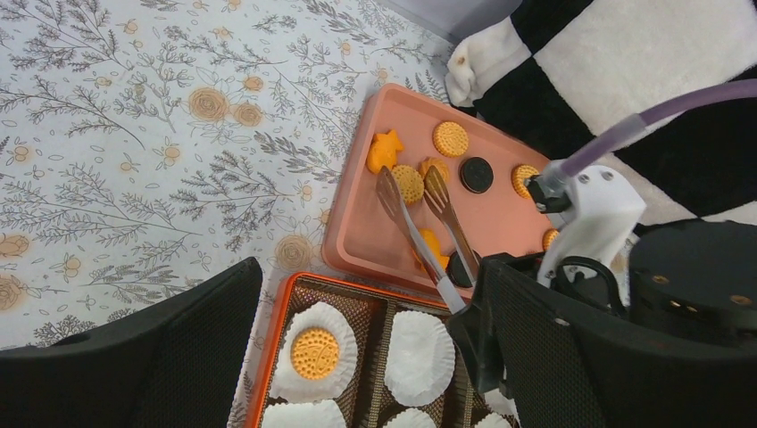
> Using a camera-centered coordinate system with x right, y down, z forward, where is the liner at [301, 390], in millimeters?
(-75, 165, 367)
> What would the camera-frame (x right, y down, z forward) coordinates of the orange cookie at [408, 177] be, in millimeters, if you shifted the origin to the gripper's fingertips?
(35, -65, 297)
